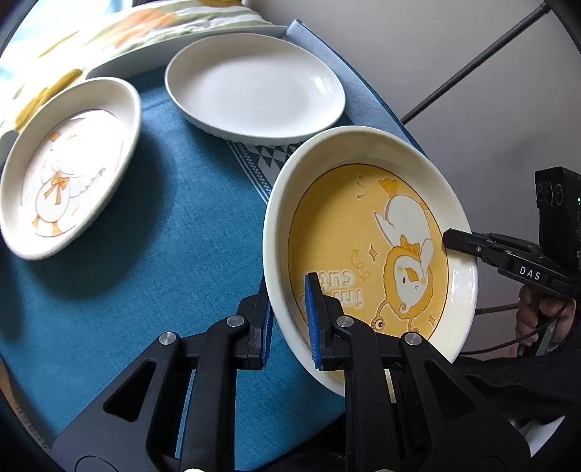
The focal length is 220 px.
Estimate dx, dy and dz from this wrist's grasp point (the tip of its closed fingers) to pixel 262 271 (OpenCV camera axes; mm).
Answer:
(-18, -2, 15)

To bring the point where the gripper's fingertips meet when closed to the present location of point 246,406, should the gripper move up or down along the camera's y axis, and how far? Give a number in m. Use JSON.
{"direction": "down", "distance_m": 0.086}

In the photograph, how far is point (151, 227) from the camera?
13.2cm

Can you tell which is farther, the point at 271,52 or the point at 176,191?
the point at 271,52

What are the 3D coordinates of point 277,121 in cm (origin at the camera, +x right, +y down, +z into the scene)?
(-1.2, -9.5, 19.3)

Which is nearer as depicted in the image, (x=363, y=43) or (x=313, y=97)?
(x=313, y=97)

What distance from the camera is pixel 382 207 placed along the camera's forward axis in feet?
0.540

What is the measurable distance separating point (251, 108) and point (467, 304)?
0.270 m

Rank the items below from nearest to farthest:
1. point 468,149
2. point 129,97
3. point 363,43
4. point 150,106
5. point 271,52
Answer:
point 129,97 < point 150,106 < point 271,52 < point 468,149 < point 363,43

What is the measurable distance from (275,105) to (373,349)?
0.214 metres

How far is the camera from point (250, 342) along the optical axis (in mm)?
70

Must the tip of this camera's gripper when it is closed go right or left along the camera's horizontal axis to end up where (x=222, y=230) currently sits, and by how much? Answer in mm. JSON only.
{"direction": "left", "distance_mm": 46}

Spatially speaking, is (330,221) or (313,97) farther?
(313,97)

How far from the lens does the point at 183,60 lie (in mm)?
160

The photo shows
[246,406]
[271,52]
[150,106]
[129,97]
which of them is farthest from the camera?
[271,52]

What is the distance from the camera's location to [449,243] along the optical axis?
0.159 m

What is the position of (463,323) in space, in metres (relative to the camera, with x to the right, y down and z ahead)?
(0.149, 0.086, 0.134)

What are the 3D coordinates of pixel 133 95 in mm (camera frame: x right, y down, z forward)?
(-130, -106, 128)

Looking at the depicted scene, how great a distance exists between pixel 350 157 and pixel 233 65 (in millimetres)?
175

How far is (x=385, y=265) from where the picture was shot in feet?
0.488

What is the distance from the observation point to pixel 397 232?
0.529 feet

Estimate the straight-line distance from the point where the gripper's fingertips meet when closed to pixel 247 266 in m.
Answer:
0.032

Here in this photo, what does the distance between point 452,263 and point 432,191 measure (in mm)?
70

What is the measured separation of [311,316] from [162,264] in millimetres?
102

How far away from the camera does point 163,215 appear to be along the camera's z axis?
0.137m

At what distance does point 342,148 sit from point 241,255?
0.340ft

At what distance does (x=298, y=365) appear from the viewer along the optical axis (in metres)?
0.130
